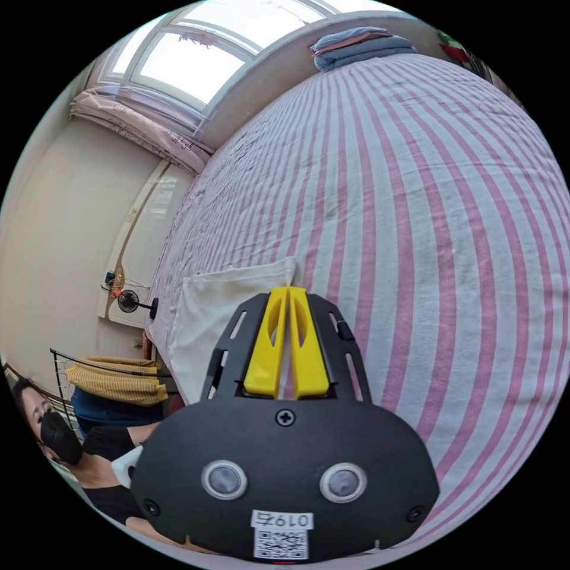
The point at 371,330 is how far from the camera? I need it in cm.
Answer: 15.1 centimeters
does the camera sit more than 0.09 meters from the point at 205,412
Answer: nope
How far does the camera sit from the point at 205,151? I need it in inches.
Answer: 64.1 inches
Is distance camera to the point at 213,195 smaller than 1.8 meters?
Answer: yep
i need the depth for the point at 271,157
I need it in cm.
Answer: 44.5 centimeters
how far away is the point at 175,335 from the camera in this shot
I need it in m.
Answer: 0.569 meters
